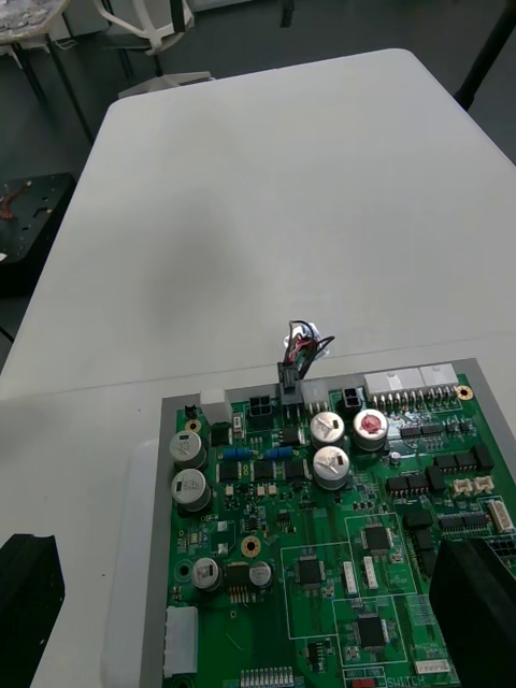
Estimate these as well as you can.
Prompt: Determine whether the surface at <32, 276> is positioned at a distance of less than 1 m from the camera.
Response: No

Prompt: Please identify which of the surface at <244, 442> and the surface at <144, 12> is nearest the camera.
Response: The surface at <244, 442>, it seems.

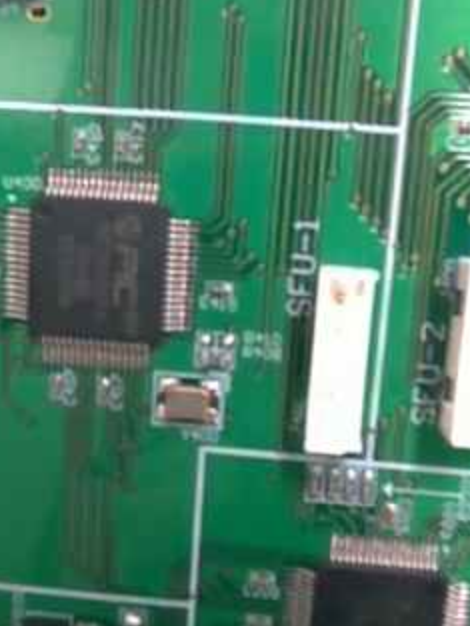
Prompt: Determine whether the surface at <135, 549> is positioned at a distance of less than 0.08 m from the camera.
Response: Yes

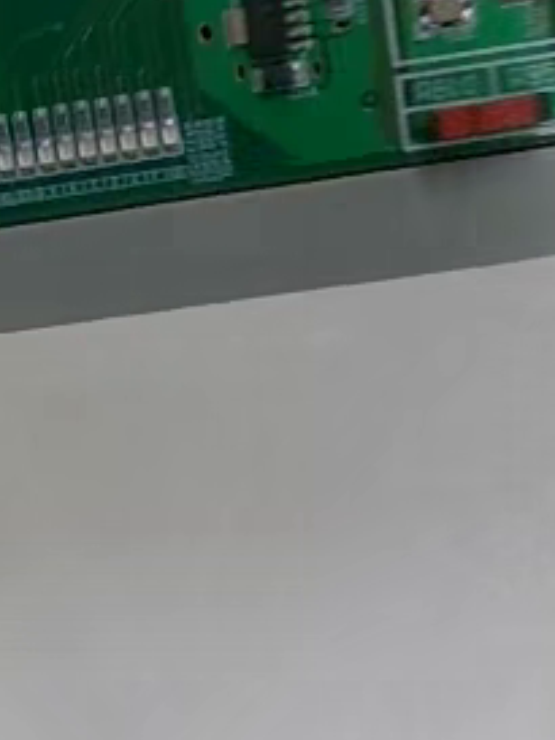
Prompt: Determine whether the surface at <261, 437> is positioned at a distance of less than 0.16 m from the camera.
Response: No

